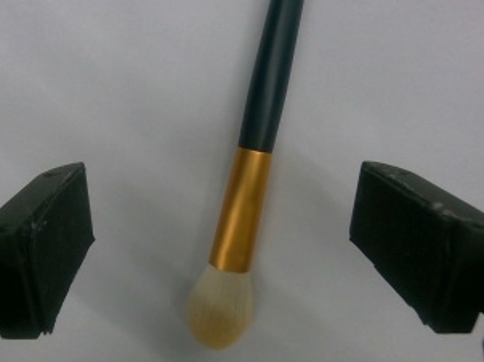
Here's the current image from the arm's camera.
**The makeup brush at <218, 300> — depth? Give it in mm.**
Approx. 131mm.

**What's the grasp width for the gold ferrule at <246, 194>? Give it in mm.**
Approx. 14mm.

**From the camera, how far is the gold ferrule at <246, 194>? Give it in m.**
Approx. 0.125m.

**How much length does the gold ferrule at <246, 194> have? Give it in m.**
Approx. 0.046m.

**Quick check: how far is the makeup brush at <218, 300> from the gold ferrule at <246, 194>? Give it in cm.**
Approx. 4.1cm.

